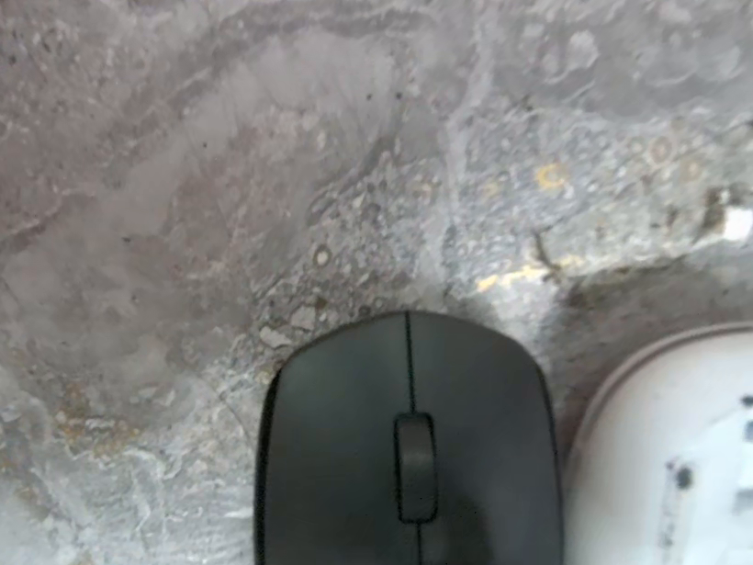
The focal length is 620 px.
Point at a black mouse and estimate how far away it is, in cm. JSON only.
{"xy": [410, 467], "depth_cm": 9.9}
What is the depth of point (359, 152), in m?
0.11
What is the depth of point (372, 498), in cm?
10.2
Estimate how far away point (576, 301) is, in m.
0.12
